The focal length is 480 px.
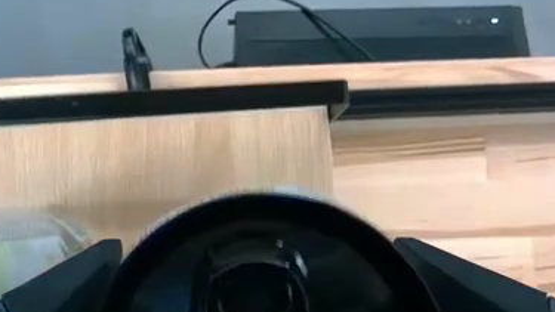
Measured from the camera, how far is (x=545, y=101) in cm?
40.2

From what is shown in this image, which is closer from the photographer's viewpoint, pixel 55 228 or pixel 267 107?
pixel 55 228

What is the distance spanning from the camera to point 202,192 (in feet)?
0.736

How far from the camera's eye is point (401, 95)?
1.265 ft

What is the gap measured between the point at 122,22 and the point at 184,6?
0.573ft

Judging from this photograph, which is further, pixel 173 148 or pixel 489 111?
pixel 489 111

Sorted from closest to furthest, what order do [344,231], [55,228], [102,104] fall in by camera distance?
[344,231], [55,228], [102,104]

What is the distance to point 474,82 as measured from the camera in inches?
15.44

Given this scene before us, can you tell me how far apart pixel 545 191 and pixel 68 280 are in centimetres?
40.3

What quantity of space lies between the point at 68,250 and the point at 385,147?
276 millimetres

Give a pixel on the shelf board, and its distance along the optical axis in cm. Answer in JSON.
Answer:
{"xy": [125, 161], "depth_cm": 22.3}

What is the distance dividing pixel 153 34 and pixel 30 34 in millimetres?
337

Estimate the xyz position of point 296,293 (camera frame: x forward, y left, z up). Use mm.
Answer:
(78, -3, -22)

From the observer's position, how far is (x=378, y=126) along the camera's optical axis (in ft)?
1.285

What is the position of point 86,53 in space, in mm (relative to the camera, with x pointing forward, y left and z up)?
(1253, 517, 277)

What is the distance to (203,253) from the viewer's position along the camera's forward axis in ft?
0.261

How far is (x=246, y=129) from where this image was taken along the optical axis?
0.759ft

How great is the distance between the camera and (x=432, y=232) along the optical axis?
385 millimetres
